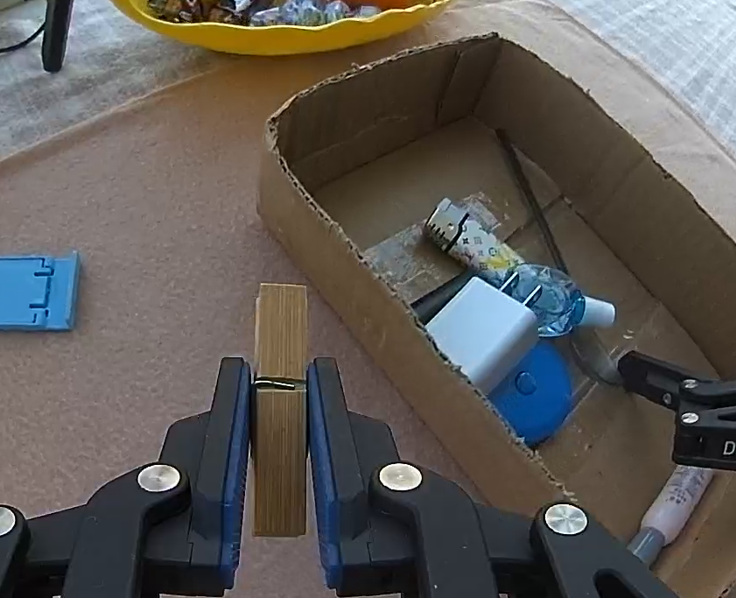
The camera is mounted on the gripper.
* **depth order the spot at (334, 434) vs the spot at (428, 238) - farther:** the spot at (428, 238)
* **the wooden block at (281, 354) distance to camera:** 4.6 inches
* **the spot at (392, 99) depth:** 10.0 inches
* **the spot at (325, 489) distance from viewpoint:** 3.2 inches
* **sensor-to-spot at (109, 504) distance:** 2.7 inches
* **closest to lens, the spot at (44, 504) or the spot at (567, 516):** the spot at (567, 516)
